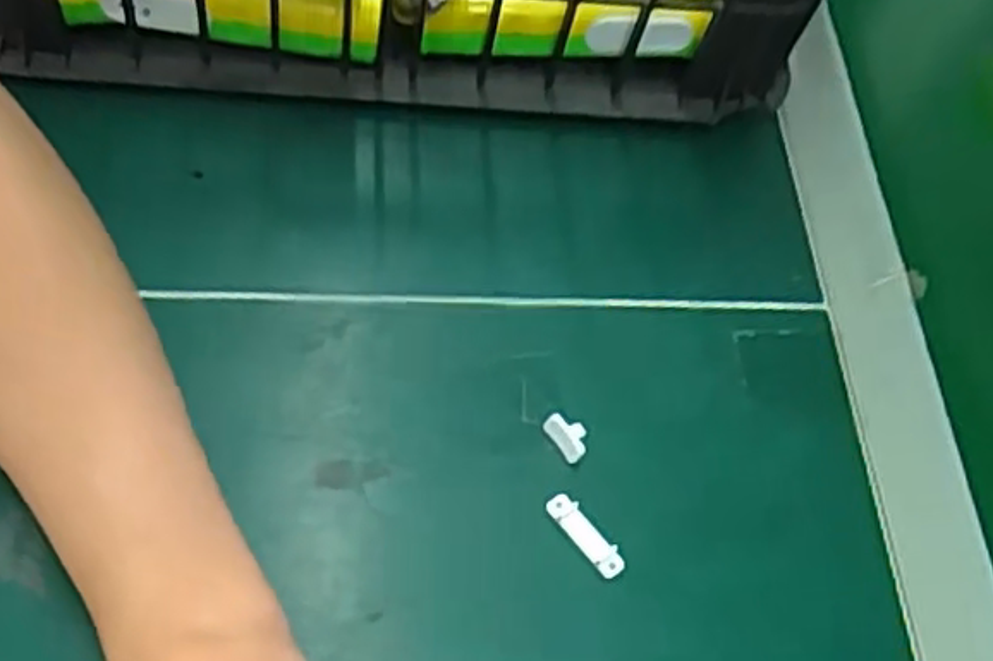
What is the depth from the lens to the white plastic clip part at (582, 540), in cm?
39.3
